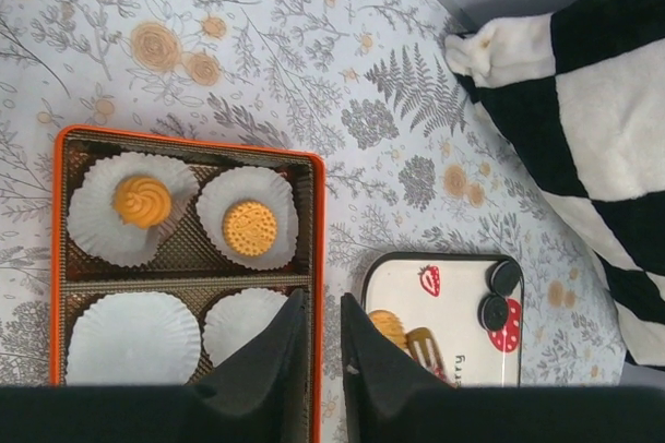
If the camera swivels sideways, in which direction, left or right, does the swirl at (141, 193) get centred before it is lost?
left
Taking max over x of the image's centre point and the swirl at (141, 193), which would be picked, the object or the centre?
the centre
